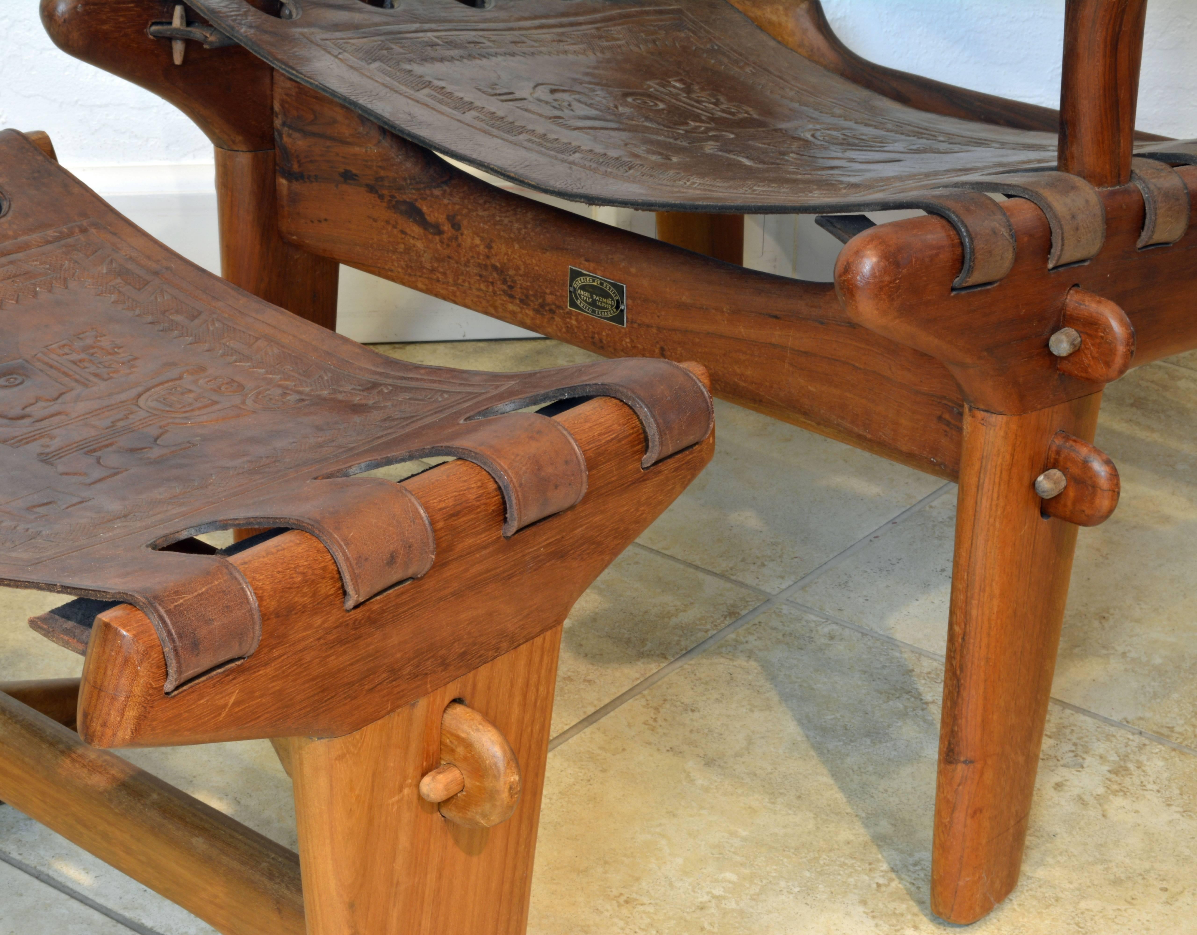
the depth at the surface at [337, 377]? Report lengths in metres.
1.073 metres or so.
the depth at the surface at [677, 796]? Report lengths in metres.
1.254 metres or so.
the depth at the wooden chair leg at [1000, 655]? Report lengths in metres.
1.095 metres or so.
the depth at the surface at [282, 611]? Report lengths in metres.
0.805 metres or so.
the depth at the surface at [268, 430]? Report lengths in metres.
1.006 metres or so.
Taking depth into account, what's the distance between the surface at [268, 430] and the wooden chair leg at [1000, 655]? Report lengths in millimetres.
About 412 millimetres, straight-line.
